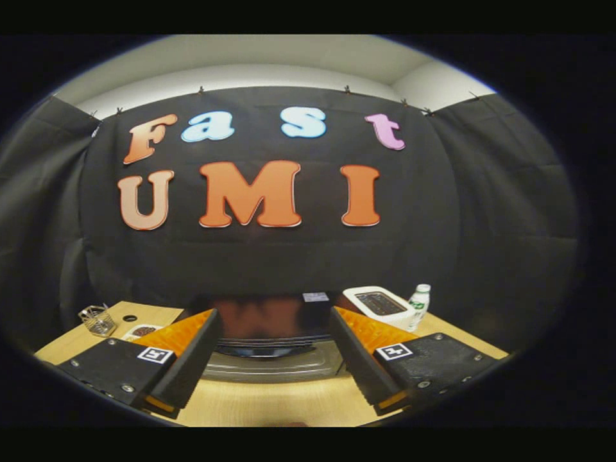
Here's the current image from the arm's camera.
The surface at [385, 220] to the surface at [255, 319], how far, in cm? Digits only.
68.6
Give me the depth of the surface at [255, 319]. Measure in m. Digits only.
0.351
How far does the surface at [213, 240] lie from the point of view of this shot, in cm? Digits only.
73.0
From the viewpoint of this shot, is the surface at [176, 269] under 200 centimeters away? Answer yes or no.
Yes
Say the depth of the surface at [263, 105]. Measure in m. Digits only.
0.713
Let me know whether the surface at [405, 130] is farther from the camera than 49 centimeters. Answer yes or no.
Yes
